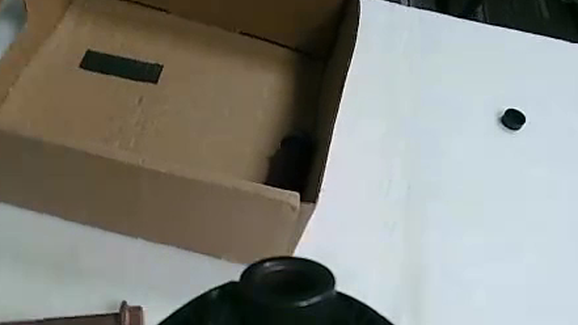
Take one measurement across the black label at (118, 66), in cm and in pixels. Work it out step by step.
Actual size ≈ 5.0 cm
Edge pixels: (82, 59), (160, 75)
Apparent size = sqrt((160 - 82)^2 + (75 - 59)^2) = 80 px
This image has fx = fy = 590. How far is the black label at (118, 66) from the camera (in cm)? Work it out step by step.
Depth = focal length * actual size / apparent size = 590 * 5.0 / 80 = 36.9 cm
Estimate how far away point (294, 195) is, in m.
0.268
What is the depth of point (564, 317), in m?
0.338
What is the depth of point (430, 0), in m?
1.879
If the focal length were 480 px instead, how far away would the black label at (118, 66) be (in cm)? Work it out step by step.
Depth = focal length * actual size / apparent size = 480 * 5.0 / 80 = 30.0 cm
